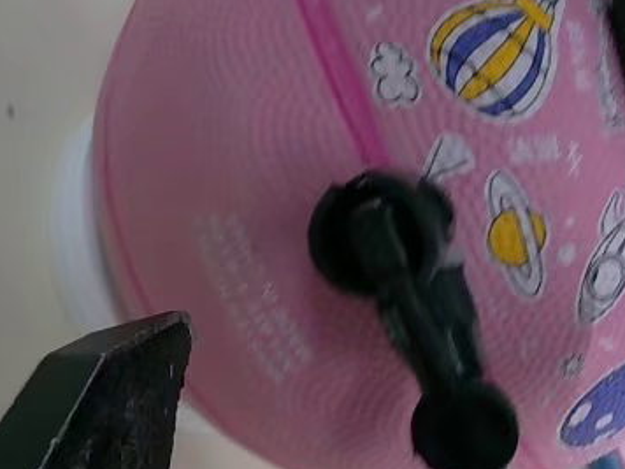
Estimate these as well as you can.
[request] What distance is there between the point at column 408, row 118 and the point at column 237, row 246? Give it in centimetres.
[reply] 3.7 cm.
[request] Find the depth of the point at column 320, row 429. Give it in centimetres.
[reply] 12.6 cm.
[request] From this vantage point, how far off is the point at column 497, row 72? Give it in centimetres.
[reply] 11.4 cm.
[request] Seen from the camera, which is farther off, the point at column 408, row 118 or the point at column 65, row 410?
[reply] The point at column 408, row 118.
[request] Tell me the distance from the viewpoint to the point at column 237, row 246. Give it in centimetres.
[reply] 12.1 cm.
